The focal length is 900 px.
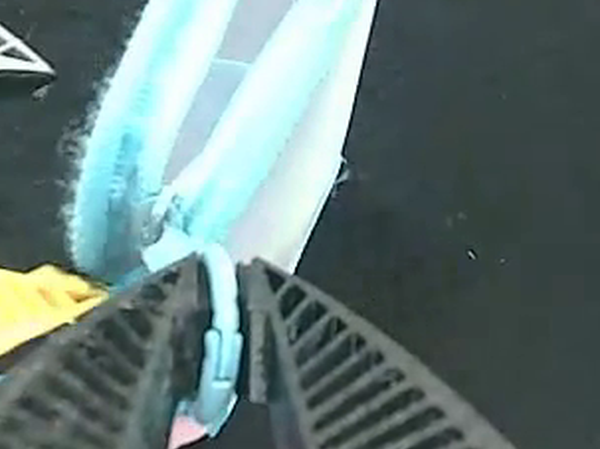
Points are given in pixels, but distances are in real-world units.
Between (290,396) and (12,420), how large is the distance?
0.03 meters

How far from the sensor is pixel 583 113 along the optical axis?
42.4 centimetres

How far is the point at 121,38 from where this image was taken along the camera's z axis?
1.169ft

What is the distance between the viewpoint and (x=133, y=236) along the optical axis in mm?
160

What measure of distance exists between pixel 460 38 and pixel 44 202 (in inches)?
7.97

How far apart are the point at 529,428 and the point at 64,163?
0.21 m

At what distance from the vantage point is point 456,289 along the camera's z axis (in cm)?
38.1

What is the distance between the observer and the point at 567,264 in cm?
40.2

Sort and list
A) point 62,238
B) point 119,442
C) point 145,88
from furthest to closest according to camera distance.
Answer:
point 62,238
point 145,88
point 119,442

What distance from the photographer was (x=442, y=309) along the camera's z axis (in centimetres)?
37.7

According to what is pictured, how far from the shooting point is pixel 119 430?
0.318 feet

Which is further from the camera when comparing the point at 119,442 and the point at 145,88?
the point at 145,88

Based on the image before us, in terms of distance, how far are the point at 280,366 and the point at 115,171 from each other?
0.06 metres

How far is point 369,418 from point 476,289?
11.55 inches

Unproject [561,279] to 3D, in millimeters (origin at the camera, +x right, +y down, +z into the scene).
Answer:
(114, 24, 400)

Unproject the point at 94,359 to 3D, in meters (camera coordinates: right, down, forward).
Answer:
(-0.024, 0.015, 0.106)

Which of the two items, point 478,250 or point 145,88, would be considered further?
point 478,250

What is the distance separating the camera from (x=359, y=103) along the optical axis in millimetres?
386

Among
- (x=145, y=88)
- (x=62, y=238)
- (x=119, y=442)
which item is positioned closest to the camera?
(x=119, y=442)

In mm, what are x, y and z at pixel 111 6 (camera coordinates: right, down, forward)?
(-76, -88, 357)

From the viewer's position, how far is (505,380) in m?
0.38

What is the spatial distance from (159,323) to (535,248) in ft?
1.02
